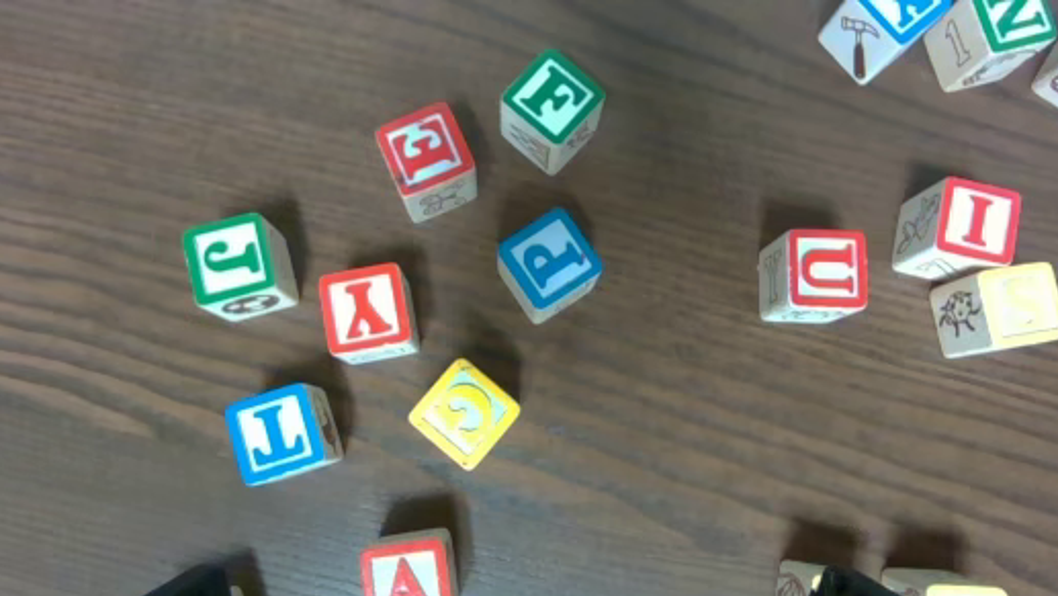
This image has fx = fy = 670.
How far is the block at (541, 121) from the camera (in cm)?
25.4
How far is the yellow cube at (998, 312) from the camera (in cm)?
24.9
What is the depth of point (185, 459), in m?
0.266
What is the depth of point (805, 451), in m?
0.271
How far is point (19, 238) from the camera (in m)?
0.274
